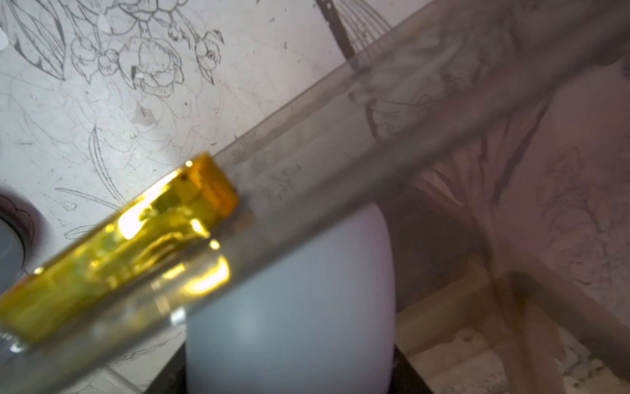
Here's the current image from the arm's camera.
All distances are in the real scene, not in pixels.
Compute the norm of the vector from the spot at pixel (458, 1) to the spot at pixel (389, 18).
4.1 cm.
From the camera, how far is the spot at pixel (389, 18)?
15.7 cm.
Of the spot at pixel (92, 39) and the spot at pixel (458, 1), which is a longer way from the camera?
The spot at pixel (458, 1).
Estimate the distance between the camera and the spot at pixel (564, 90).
20.7 cm.
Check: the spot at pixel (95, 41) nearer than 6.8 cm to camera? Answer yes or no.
No.
